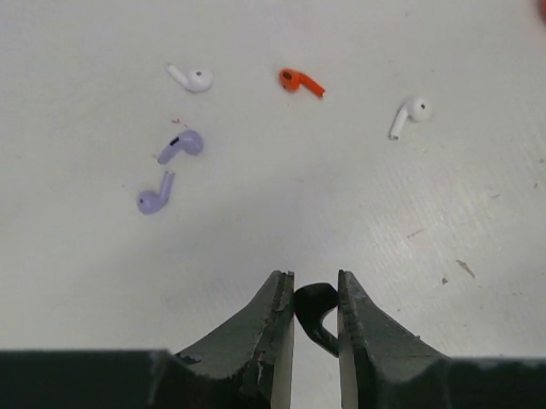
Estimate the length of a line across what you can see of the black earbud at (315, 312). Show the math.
Real span ≈ 2.2 cm
Edge pixels: (315, 342), (316, 283)
Span in the image = √((316 − 315)² + (342 − 283)²) = 59 px
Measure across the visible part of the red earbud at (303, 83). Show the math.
Real span ≈ 3.1 cm
Edge pixels: (279, 77), (324, 89)
Span in the image = √((324 − 279)² + (89 − 77)²) = 47 px
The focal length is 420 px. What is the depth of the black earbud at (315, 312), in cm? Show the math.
Depth = focal length × real span ÷ span in the image = 420 × 2.2 ÷ 59 = 15.7 cm
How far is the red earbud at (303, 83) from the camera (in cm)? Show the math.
Depth = focal length × real span ÷ span in the image = 420 × 3.1 ÷ 47 = 27.7 cm
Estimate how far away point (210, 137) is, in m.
0.281
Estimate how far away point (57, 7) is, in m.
0.288
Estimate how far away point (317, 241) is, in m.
0.277
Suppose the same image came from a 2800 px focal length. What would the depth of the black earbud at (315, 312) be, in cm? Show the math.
Depth = focal length × real span ÷ span in the image = 2800 × 2.2 ÷ 59 = 104.4 cm
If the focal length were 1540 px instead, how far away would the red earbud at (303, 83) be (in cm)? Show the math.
Depth = focal length × real span ÷ span in the image = 1540 × 3.1 ÷ 47 = 101.6 cm
